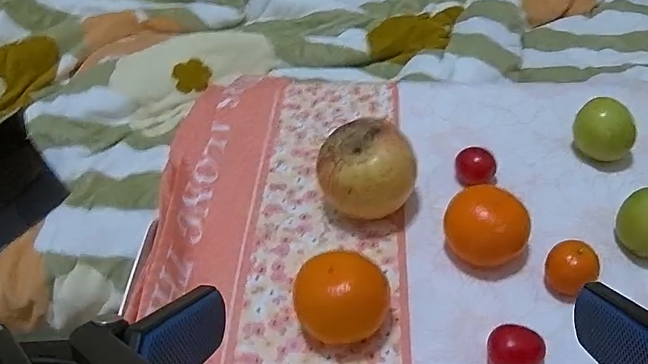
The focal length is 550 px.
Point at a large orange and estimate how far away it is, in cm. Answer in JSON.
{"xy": [488, 222], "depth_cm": 35.0}
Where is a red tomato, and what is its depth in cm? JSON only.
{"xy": [516, 351], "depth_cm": 29.9}
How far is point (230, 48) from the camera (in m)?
0.877
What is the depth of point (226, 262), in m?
0.369
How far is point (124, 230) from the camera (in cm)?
63.9
